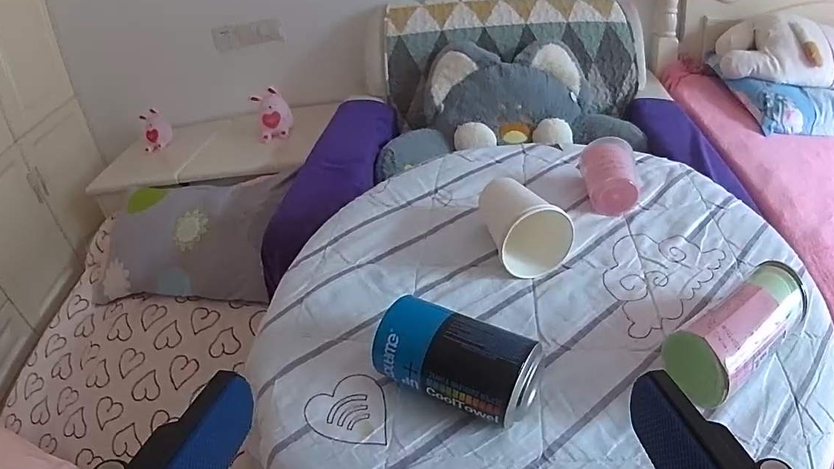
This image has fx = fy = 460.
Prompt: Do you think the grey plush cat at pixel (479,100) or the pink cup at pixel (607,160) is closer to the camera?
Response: The pink cup is closer.

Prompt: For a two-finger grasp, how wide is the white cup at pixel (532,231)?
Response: Something like 6.9 cm.

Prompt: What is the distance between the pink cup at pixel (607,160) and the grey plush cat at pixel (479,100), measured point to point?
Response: ~62.7 cm

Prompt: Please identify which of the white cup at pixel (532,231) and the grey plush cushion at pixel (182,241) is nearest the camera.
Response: Pretty sure it's the white cup.

